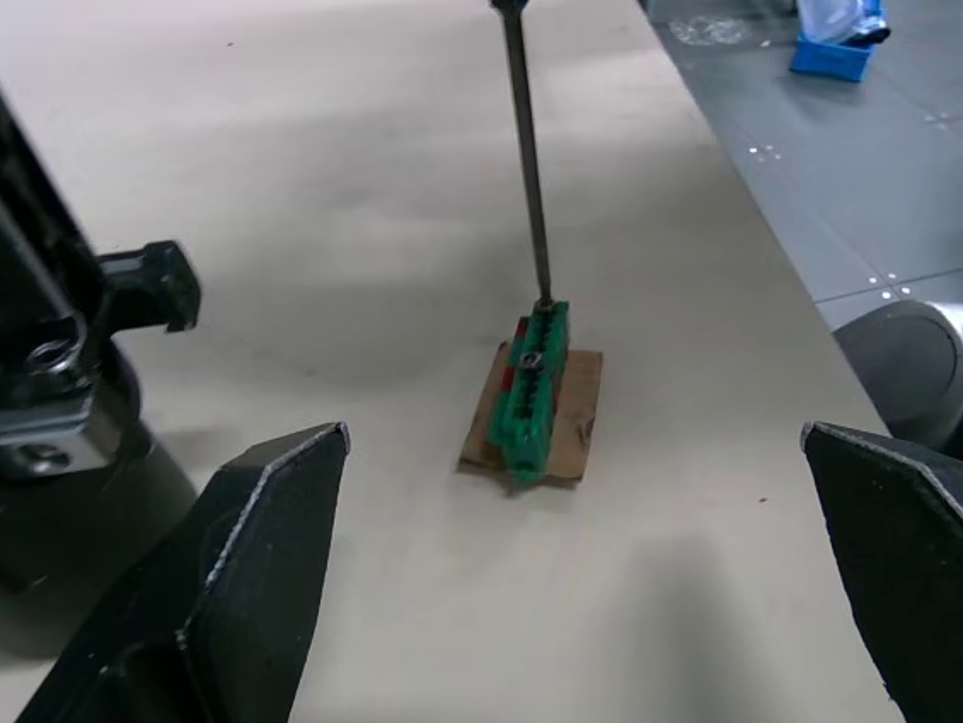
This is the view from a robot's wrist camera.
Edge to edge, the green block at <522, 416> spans 0.012 metres.
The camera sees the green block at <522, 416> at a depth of 0.142 metres.
